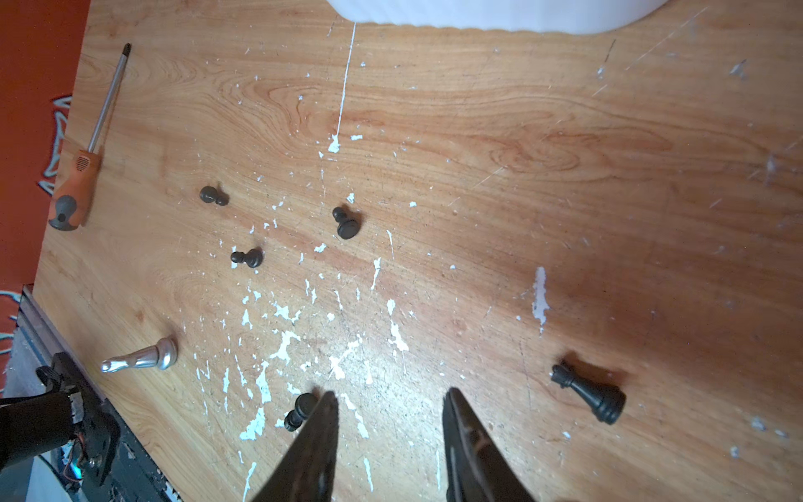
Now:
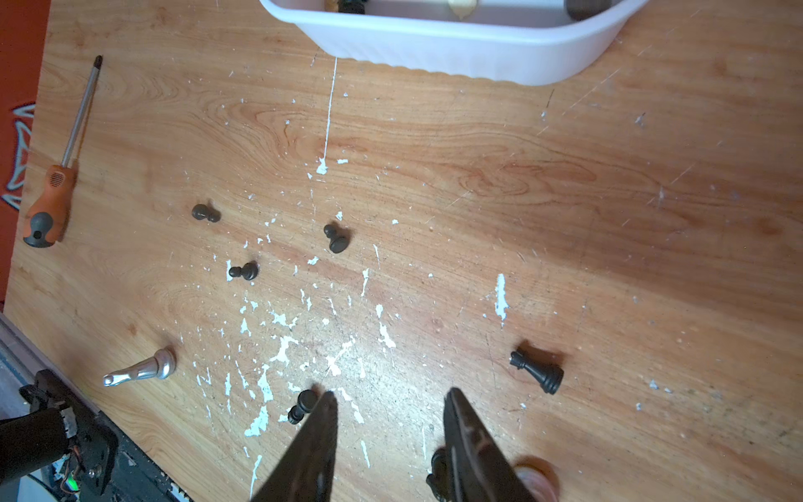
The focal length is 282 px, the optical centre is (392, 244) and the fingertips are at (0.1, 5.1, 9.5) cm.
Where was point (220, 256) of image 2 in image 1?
[226, 241]
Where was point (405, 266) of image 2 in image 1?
[423, 255]
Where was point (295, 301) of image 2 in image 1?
[300, 292]
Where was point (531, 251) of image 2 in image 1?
[582, 240]
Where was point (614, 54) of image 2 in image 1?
out of view
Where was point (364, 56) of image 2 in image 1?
[385, 16]
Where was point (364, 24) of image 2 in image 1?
out of view
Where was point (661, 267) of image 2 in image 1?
[770, 263]
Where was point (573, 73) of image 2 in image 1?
[640, 17]
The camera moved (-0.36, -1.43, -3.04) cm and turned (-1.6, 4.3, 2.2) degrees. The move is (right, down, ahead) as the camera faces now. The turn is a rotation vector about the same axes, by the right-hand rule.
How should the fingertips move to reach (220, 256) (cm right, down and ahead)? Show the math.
Match in image 1: (226, 241)
Lens distortion: small
With the camera's turn undone = (226, 241) rotated by (1.6, -4.3, -2.2) degrees = (196, 240)
Disparity in x = 196 - 220 = -24 px
Pixels from centre = 196 - 392 = -196 px
Depth = (focal length × move right - pixels from centre × move ahead) / disparity = (282 × (-0.36) - (-196) × (-3.04)) / (-24) = (-101.52 - 595.84) / (-24) = -697.36 / (-24) = 29.1 cm
Right of the camera = (x - centre x) × depth / focal length = (220 - 392) × 29.1 / 282 = -17.7 cm
Down from the camera = (y - centre y) × depth / focal length = (256 - 244) × 29.1 / 282 = 1.2 cm
Offset = (right, down, depth) - fingertips = (-17.7, 1.2, 29.1) - (0.1, 5.1, 9.5) = (-17.8, -3.9, 19.6) cm
Is that point where the fingertips would close? no
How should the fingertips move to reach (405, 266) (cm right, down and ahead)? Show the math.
Match in image 1: (423, 255)
Lens distortion: small, but non-square pixels can throw off triangulation
Estimated depth ≈ 21.7 cm
Right of the camera ≈ 1.0 cm
Down from the camera ≈ 1.5 cm
Offset = (right, down, depth) - fingertips = (1.0, 1.5, 21.7) - (0.1, 5.1, 9.5) = (0.9, -3.6, 12.2) cm
Is that point where the fingertips would close? no
